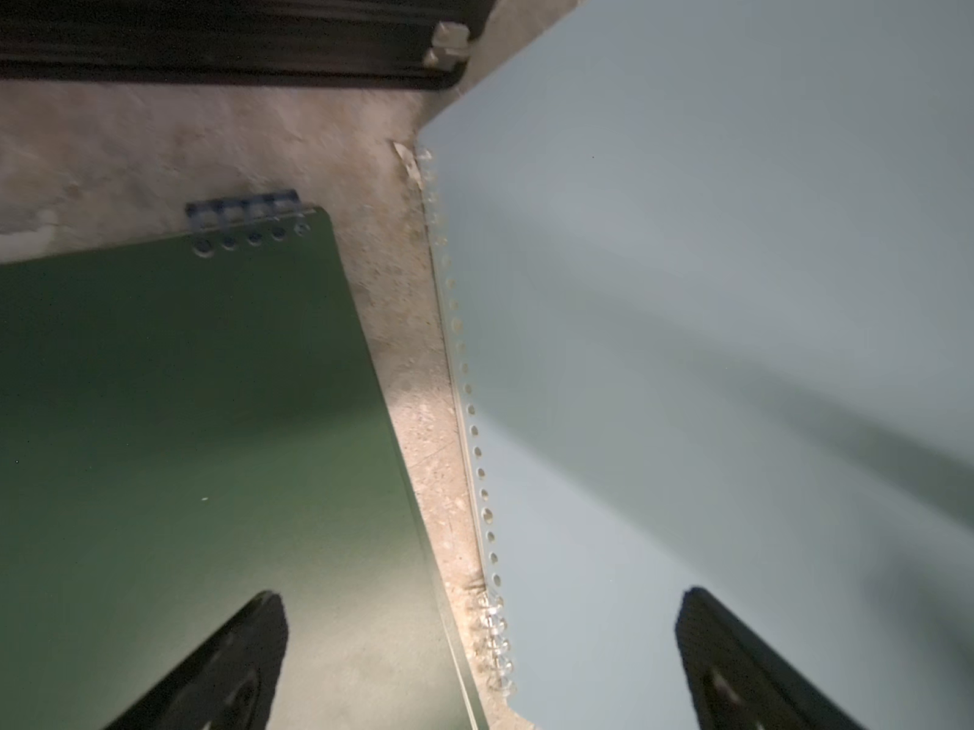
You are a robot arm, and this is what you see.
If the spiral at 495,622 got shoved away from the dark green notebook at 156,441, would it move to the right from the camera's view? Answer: yes
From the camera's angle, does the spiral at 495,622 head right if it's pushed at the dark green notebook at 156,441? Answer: no
